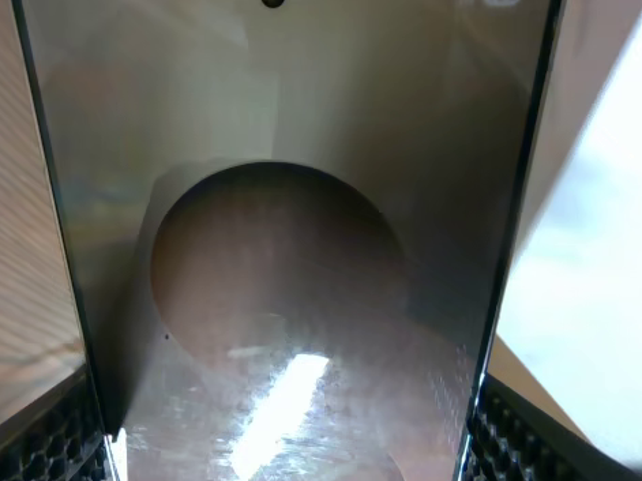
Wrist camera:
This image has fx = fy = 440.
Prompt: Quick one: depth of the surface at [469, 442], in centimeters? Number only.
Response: 9.1

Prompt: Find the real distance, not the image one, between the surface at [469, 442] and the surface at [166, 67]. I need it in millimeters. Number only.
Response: 89

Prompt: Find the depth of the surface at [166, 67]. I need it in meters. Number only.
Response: 0.066

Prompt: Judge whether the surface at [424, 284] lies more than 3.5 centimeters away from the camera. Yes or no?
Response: Yes.

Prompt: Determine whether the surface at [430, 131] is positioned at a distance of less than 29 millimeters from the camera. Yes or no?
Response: No.

